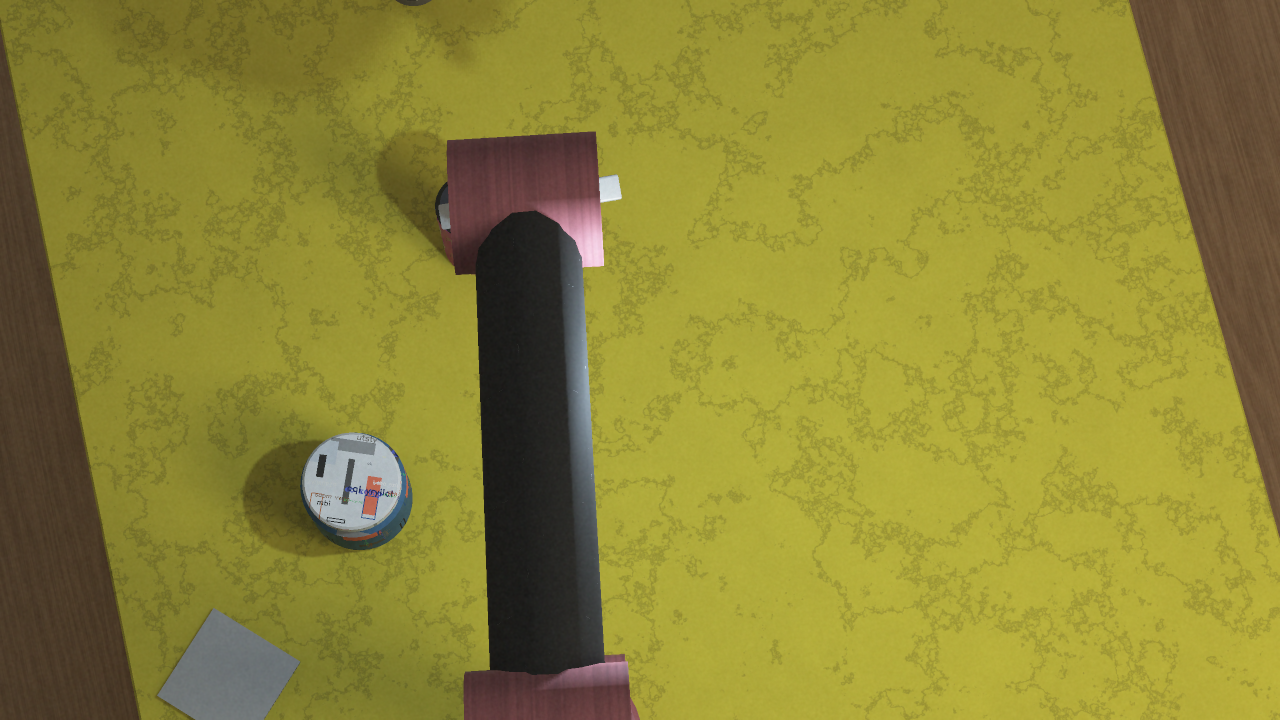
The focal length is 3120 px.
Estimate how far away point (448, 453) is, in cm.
259.5
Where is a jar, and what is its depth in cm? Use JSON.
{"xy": [356, 491], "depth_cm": 249.2}
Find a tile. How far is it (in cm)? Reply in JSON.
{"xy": [228, 673], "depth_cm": 255.3}
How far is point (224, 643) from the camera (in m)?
2.56
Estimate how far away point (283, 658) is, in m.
2.56
